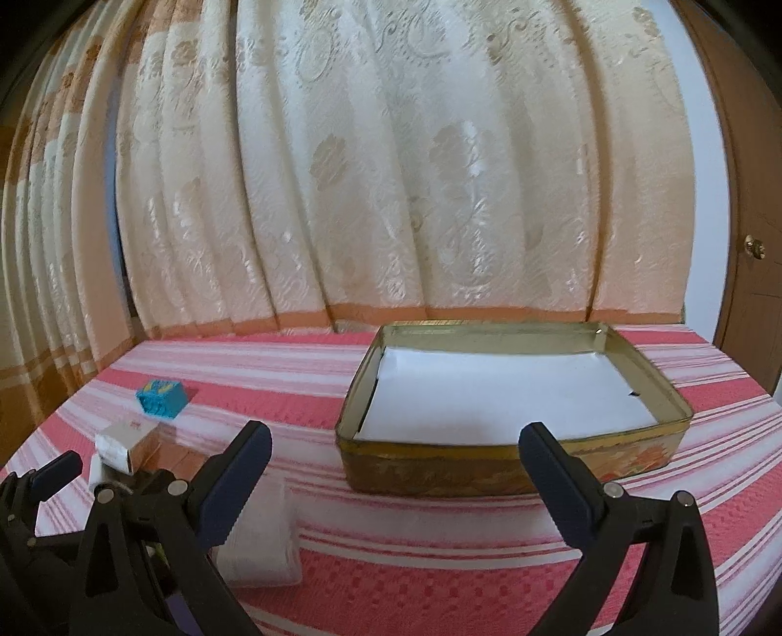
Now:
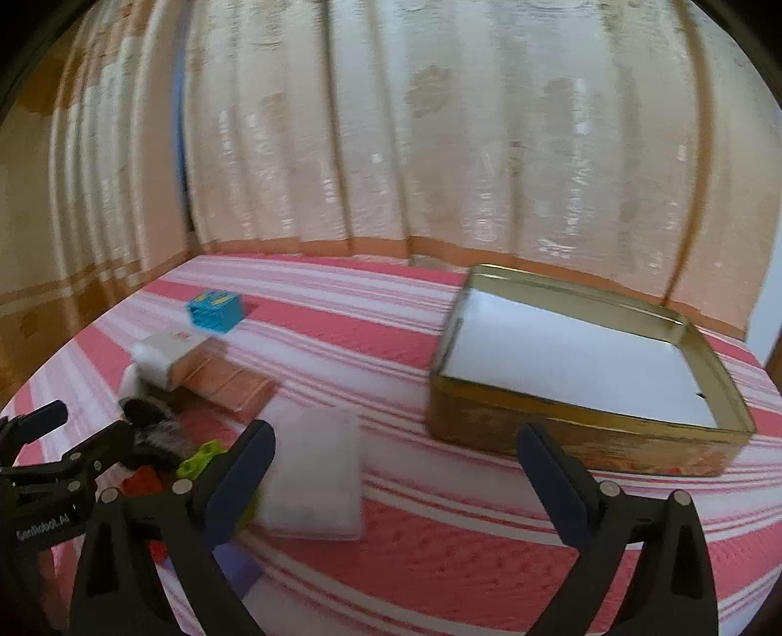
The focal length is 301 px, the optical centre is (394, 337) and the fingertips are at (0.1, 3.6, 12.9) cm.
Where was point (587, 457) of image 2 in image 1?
[502, 485]
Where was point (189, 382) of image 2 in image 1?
[146, 466]
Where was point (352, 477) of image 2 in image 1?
[289, 534]
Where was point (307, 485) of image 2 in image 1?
[250, 543]
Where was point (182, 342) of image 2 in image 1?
[136, 430]
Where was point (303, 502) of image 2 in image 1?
[249, 558]
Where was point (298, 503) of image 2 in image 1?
[245, 559]
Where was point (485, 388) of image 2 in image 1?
[384, 445]
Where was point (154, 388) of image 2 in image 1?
[117, 473]
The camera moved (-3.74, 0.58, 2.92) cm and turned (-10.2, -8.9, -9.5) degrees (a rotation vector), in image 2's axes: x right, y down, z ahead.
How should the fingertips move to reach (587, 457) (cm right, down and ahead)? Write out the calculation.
Same point in image 1: (502, 485)
Lens distortion: too large to triangulate
Depth by eye ≈ 15.2 cm
Right of the camera ≈ 12.3 cm
Down from the camera ≈ 7.6 cm
Offset = (right, down, depth) - fingertips = (12.3, 7.6, 15.2) - (0.1, 3.6, 12.9) = (12.2, 4.0, 2.3) cm
Would the fingertips close on that exact spot? no
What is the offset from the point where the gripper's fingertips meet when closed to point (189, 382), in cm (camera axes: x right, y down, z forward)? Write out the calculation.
Same point in image 1: (146, 466)
Lens distortion: too large to triangulate
Depth by eye ≈ 20.4 cm
Right of the camera ≈ -16.9 cm
Down from the camera ≈ 3.7 cm
Offset = (right, down, depth) - fingertips = (-16.9, 3.7, 20.4) - (0.1, 3.6, 12.9) = (-17.0, 0.1, 7.5) cm
Would the fingertips close on that exact spot? no
